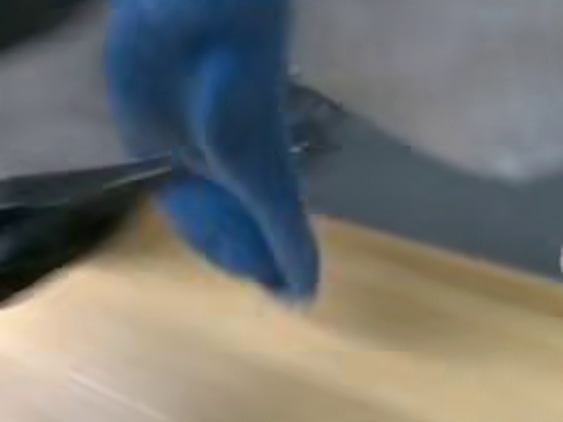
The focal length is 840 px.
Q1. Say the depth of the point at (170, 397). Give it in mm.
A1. 370

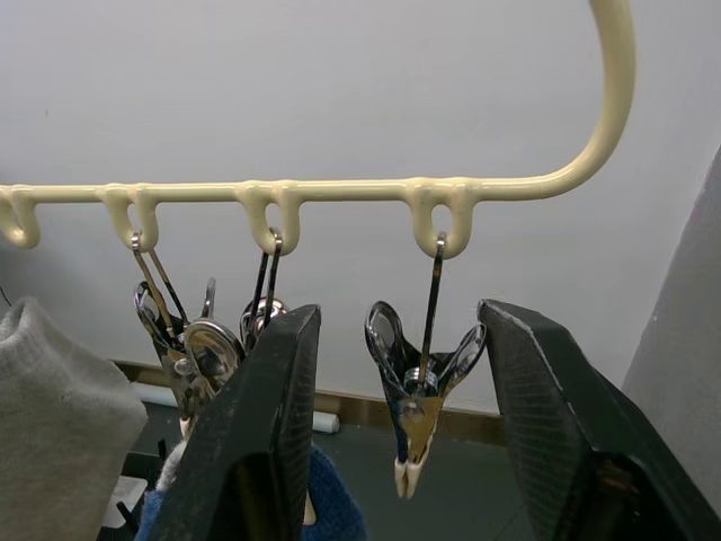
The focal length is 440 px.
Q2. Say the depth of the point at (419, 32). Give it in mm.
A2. 665

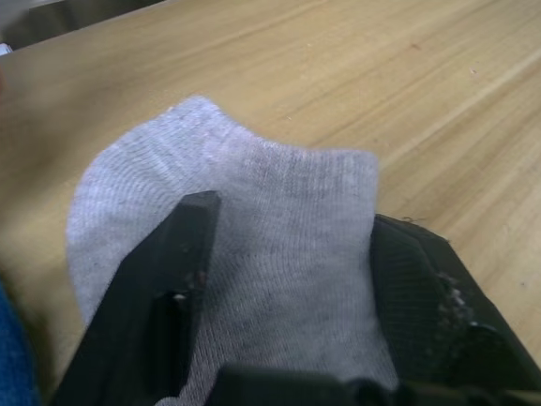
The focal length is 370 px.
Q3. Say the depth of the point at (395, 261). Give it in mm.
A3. 85

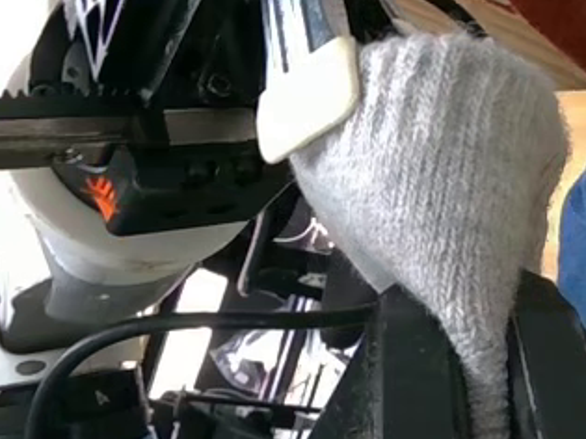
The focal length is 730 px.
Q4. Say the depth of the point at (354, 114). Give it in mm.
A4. 81

